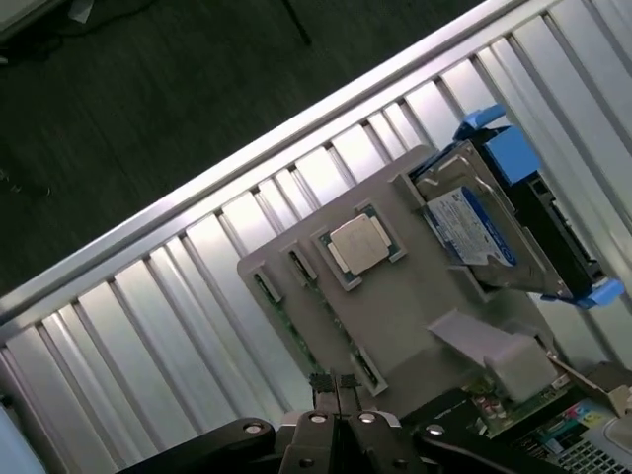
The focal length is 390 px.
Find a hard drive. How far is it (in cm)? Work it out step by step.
Pixel: (490, 209)
Edge pixels: (451, 144), (556, 298)
Apparent span = √((556 - 451)² + (298 - 144)²) = 186 px
True span ≈ 10.5 cm
Depth = focal length × true span / apparent span = 390 × 10.5 / 186 = 22.0 cm
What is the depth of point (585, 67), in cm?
36.2
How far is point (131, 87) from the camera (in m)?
1.220
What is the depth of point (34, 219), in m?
1.198
